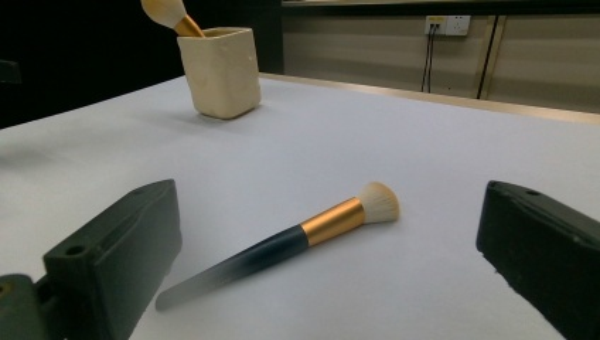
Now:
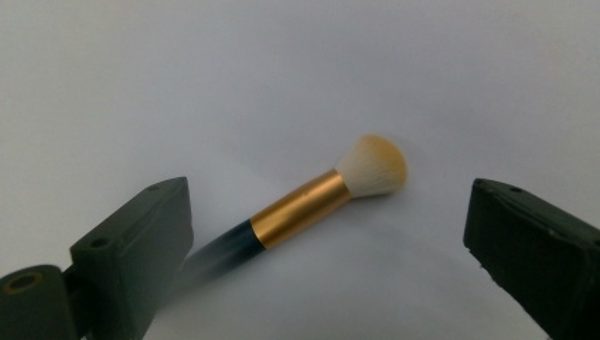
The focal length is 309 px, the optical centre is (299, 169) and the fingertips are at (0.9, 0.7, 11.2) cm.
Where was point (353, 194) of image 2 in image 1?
[365, 219]
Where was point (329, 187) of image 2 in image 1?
[351, 206]
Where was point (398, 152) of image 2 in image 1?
[394, 195]
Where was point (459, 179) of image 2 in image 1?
[443, 214]
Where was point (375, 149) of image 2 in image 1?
[379, 187]
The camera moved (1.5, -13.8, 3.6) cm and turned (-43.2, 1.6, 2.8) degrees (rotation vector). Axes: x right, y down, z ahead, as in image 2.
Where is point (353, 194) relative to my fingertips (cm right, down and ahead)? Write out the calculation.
Same point in image 1: (365, 219)
Lens distortion: small
With the camera's turn undone = (365, 219) rotated by (43.2, -1.6, -2.8) degrees = (364, -43)
Disparity in y = -43 - 194 = -237 px
Pixels from centre = -43 - 169 = -212 px
Depth = (focal length * move down - pixels from centre * move ahead) / disparity = (309 * (-13.8) - (-212) * 3.6) / (-237) = (-4264.2 - (-763.2)) / (-237) = -3501 / (-237) = 14.8 cm
Right of the camera = (x - centre x) * depth / focal length = (353 - 299) * 14.8 / 309 = 2.6 cm
Down from the camera = (y - centre y) * depth / focal length = (194 - 169) * 14.8 / 309 = 1.2 cm
Offset = (right, down, depth) - fingertips = (2.6, 1.2, 14.8) - (0.9, 0.7, 11.2) = (1.7, 0.5, 3.6) cm
Between the fingers? no
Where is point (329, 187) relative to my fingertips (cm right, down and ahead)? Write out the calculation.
Same point in image 1: (351, 206)
Lens distortion: small
With the camera's turn undone = (351, 206) rotated by (43.2, -1.6, -2.8) degrees = (348, -61)
Disparity in y = -61 - 187 = -248 px
Pixels from centre = -61 - 169 = -230 px
Depth = (focal length * move down - pixels from centre * move ahead) / disparity = (309 * (-13.8) - (-230) * 3.6) / (-248) = (-4264.2 - (-828)) / (-248) = -3436.2 / (-248) = 13.9 cm
Right of the camera = (x - centre x) * depth / focal length = (329 - 299) * 13.9 / 309 = 1.3 cm
Down from the camera = (y - centre y) * depth / focal length = (187 - 169) * 13.9 / 309 = 0.8 cm
Offset = (right, down, depth) - fingertips = (1.3, 0.8, 13.9) - (0.9, 0.7, 11.2) = (0.4, 0.1, 2.7) cm
Between the fingers? no
